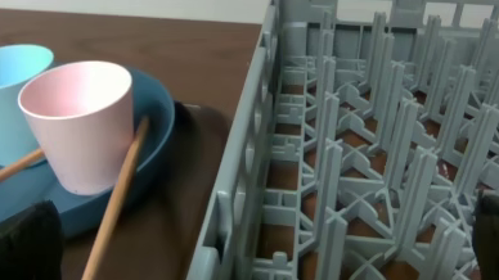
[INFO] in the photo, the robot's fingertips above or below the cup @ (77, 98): below
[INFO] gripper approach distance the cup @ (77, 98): 22.0cm
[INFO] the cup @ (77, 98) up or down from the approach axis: down
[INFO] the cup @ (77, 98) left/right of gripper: left
